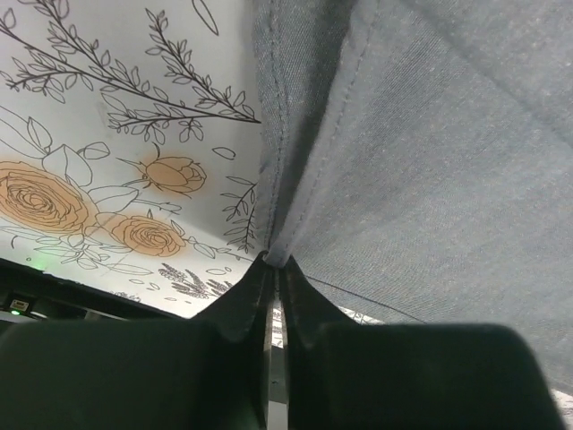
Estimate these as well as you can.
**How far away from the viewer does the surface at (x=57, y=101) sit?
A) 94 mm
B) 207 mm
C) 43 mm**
A

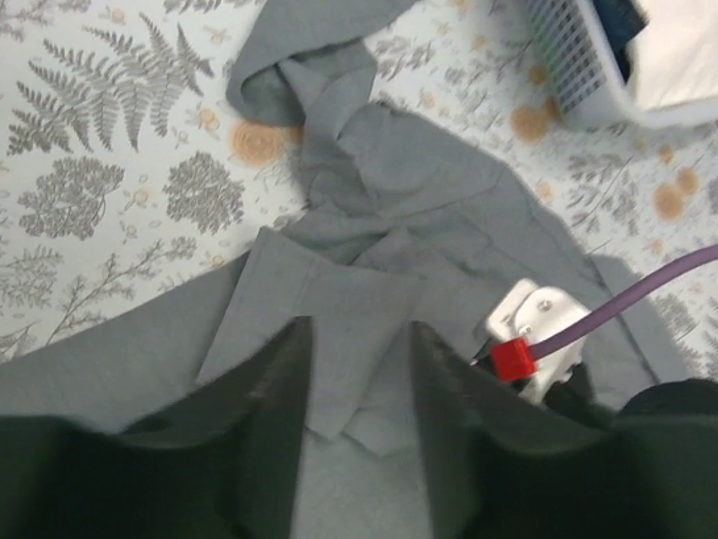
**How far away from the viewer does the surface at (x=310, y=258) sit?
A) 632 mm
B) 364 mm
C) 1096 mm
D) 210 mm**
B

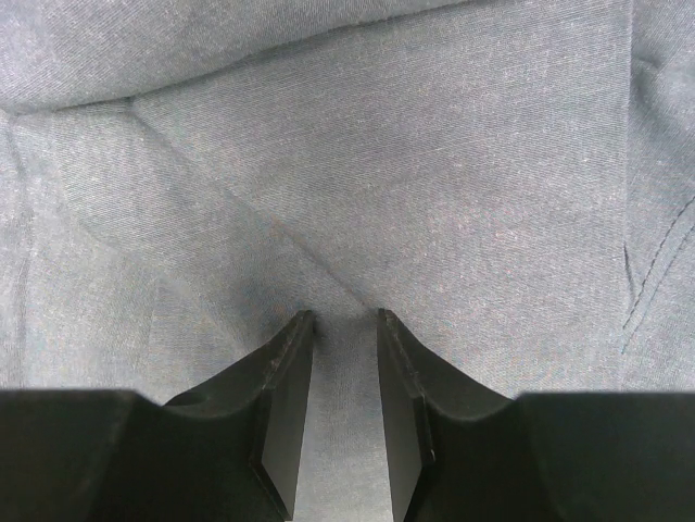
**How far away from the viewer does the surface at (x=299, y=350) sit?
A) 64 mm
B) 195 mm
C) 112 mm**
C

